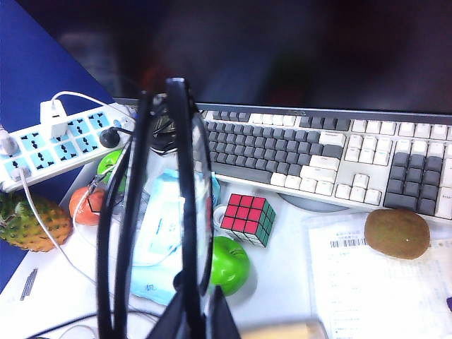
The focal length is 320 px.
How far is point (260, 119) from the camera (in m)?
0.55
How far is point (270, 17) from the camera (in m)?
0.26
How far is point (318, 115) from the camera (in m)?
0.35
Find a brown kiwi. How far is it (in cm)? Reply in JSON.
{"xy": [397, 234], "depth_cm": 37.3}
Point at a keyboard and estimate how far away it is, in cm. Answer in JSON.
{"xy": [332, 159], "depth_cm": 47.1}
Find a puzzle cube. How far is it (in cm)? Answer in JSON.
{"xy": [247, 219], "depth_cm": 46.2}
